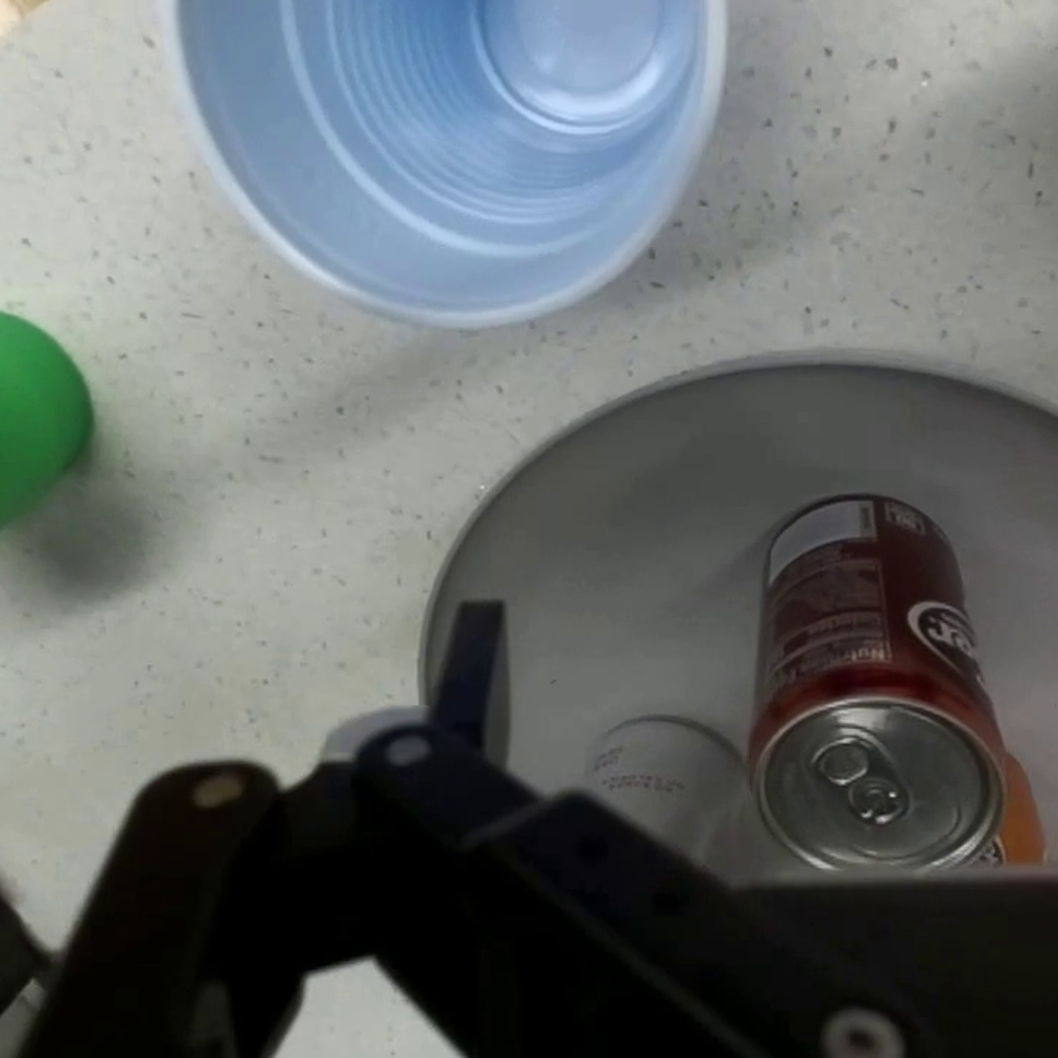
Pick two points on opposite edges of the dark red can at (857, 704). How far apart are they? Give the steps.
Physical size: about 5.6 cm
Opposite edges: (748, 740), (979, 665)
Size in the image = sqrt((979 - 748)^2 + (740 - 665)^2) = 243 px
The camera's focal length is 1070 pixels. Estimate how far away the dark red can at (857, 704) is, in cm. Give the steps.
Distance from the camera = focal length * physical size / size in the image = 1070 * 5.6 / 243 = 24.7 cm
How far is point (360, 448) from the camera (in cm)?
34.5
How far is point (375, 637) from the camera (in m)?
0.380
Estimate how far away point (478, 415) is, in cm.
33.1
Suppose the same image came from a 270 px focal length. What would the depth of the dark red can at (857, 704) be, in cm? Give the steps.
Distance from the camera = focal length * physical size / size in the image = 270 * 5.6 / 243 = 6.2 cm
